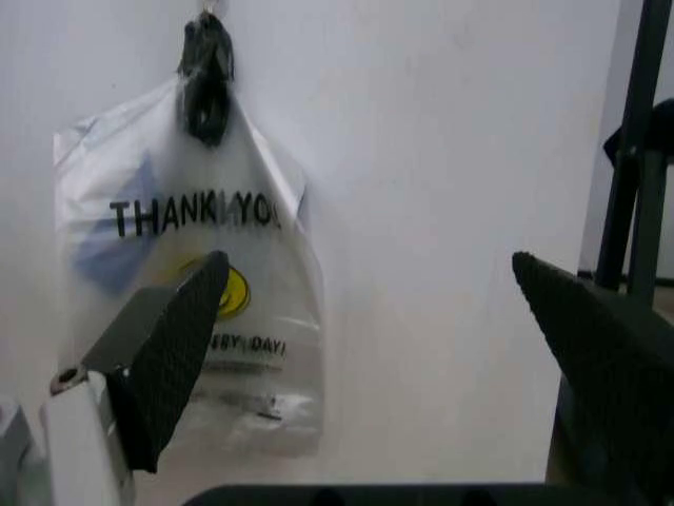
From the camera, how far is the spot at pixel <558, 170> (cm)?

around 44.7 cm

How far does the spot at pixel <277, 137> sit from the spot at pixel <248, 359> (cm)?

around 22.7 cm

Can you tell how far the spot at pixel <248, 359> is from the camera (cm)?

around 46.7 cm

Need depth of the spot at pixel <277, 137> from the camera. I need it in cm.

around 43.7 cm

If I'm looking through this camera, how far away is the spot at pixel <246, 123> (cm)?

around 41.4 cm

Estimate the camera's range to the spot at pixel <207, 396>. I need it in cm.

around 47.0 cm

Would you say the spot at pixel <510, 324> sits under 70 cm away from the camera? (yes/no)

yes

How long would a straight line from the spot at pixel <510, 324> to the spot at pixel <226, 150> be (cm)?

around 42.1 cm

